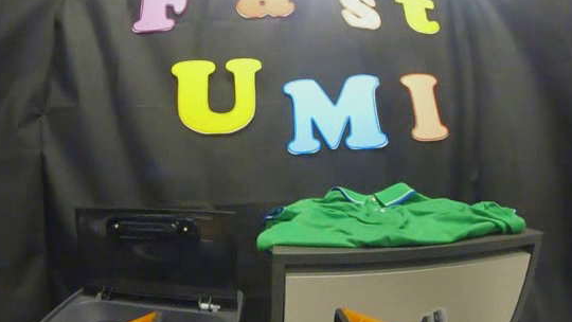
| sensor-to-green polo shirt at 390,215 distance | 53.4 centimetres |
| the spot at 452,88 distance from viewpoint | 125.1 centimetres |
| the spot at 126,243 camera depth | 65.1 centimetres |
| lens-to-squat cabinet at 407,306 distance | 40.2 centimetres |
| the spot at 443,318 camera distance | 40.4 centimetres |
